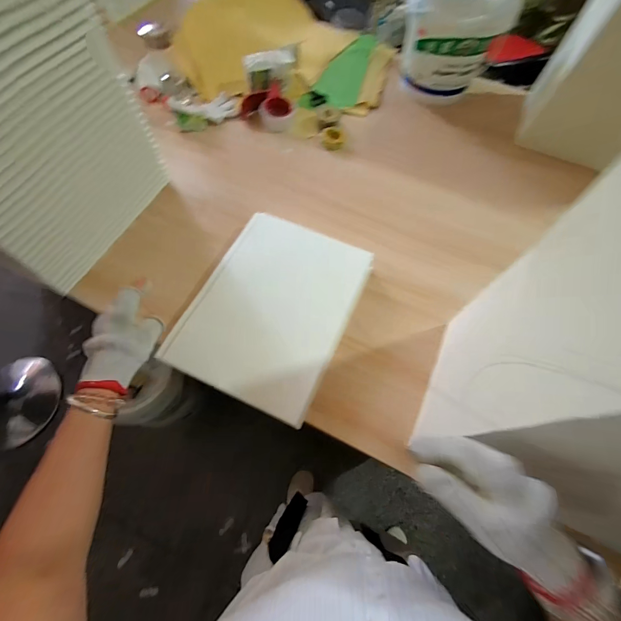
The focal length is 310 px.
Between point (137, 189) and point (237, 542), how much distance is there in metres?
1.18

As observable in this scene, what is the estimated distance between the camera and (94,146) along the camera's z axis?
59.2cm

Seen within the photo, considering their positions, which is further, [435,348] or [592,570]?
[435,348]

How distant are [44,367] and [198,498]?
0.91 m

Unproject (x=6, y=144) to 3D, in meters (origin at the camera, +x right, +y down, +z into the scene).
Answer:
(-0.457, -0.250, 0.469)

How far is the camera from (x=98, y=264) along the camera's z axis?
2.237ft

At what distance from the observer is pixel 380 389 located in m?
0.58

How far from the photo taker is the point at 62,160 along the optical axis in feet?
1.80

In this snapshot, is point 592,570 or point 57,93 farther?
point 57,93

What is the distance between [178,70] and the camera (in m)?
0.87

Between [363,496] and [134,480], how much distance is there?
33.51 inches

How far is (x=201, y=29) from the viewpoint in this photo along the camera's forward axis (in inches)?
35.58

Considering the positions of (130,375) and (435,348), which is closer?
(130,375)

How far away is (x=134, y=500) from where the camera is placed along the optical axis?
1128 mm

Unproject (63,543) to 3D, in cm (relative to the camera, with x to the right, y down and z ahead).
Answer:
(-23.6, 22.3, 29.8)

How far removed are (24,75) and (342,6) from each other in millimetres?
1089

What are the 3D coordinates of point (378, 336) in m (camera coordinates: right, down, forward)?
(0.136, 0.053, 0.626)

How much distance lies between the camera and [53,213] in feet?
1.85

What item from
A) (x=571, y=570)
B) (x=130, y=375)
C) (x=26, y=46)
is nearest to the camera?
(x=571, y=570)

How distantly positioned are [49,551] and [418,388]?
53.8 cm

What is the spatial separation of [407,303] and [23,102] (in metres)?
0.74

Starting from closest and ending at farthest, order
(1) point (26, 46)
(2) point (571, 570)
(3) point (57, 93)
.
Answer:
(2) point (571, 570) < (1) point (26, 46) < (3) point (57, 93)

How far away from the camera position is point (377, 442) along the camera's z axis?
1.781 ft
